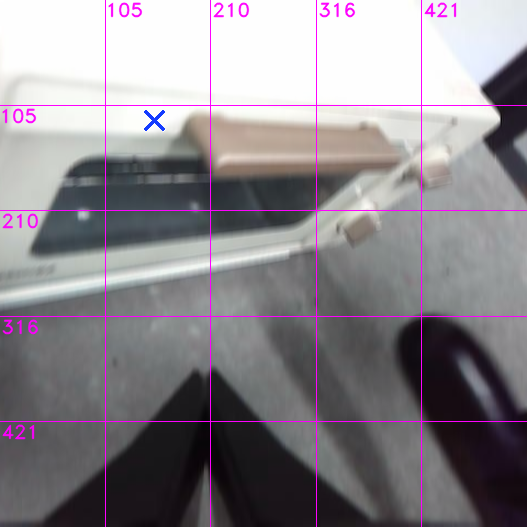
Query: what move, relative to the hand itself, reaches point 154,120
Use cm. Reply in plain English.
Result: Roughly 2.2 cm to the left, 5.5 cm up and 10.6 cm forward.
